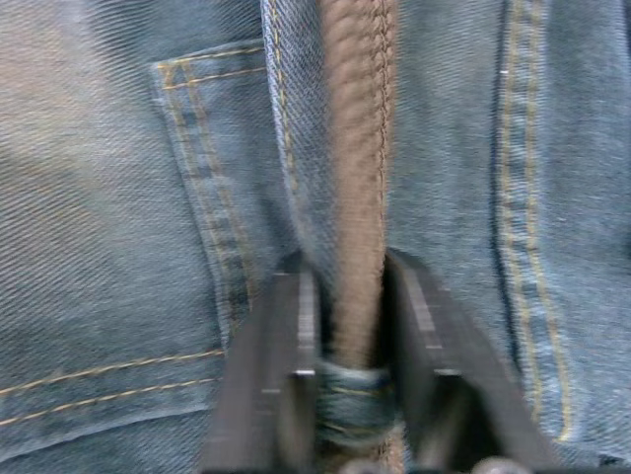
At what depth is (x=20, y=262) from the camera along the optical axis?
0.088 metres

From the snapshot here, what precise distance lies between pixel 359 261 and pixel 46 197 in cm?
8.4

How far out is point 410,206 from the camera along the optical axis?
0.108m

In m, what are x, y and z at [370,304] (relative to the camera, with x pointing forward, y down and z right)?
(0.073, 0.013, 0.010)

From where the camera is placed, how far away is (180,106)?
10.5 cm

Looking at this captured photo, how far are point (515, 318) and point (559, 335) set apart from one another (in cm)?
1.3

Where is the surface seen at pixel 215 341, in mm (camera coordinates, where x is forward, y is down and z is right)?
(98, 27, -25)

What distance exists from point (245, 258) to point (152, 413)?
0.042 m

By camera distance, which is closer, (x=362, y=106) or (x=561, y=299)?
(x=362, y=106)

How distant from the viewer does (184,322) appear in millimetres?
96

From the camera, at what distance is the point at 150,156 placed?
10.6 centimetres

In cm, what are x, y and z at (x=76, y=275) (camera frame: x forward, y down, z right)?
(9.0, 1.0, -5.5)

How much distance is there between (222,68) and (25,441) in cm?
9.9

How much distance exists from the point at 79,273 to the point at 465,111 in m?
0.113

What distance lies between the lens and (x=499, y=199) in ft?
0.370

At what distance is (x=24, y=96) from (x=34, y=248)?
40 mm

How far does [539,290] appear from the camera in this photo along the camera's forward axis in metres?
0.108

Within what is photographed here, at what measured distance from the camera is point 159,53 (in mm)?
105

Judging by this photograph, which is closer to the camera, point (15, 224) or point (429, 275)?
point (429, 275)

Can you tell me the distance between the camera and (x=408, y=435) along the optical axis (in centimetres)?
6.6

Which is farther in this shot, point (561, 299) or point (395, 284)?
point (561, 299)
